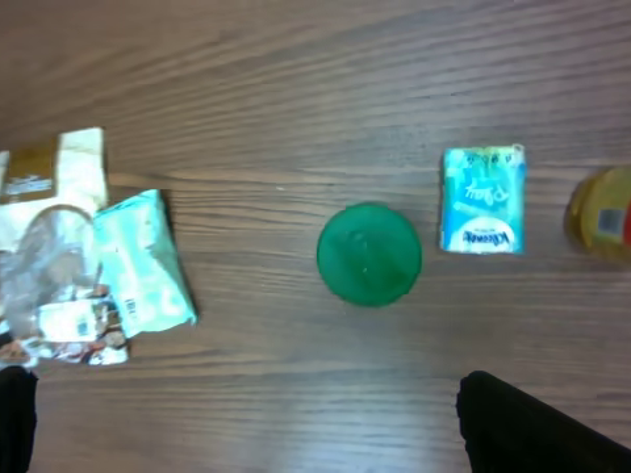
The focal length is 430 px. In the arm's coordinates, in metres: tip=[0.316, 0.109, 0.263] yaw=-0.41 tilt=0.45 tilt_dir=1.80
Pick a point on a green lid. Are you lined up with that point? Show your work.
Green lid: pixel (368, 245)
Spot straight below the gripper: (340, 269)
Gap right in the picture ~ 0.017 m
Gap up in the picture ~ 0.015 m
Picture right, in the arm's axes = (cos(yaw), sin(yaw)) = (cos(-0.41), sin(-0.41)) = (0.917, -0.399)
Picture up, in the arm's axes = (-sin(yaw), cos(yaw)) = (0.399, 0.917)
Move = gap right * picture right + gap up * picture up = 0.017 * (0.917, -0.399) + 0.015 * (0.399, 0.917) = (0.022, 0.007) m
New position = tip + move = (0.316, 0.109) + (0.022, 0.007) = (0.338, 0.116) m
Distance to move = sqrt(0.022**2 + 0.007**2) = 0.023 m
Lined up (within 0.02 m)? 0.023 >= 0.02, so no
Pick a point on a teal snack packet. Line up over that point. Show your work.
Teal snack packet: pixel (485, 171)
Spot straight below the gripper: (340, 269)
Gap right in the picture ~ 0.093 m
Gap up in the picture ~ 0.064 m
Picture right, in the arm's axes = (cos(yaw), sin(yaw)) = (cos(-0.41), sin(-0.41)) = (0.917, -0.399)
Picture up, in the arm's axes = (-sin(yaw), cos(yaw)) = (0.399, 0.917)
Move = gap right * picture right + gap up * picture up = 0.093 * (0.917, -0.399) + 0.064 * (0.399, 0.917) = (0.111, 0.022) m
New position = tip + move = (0.316, 0.109) + (0.111, 0.022) = (0.427, 0.131) m
Distance to move = sqrt(0.111**2 + 0.022**2) = 0.113 m
Lined up to begin with (within 0.02 m)? 0.113 >= 0.02, so no
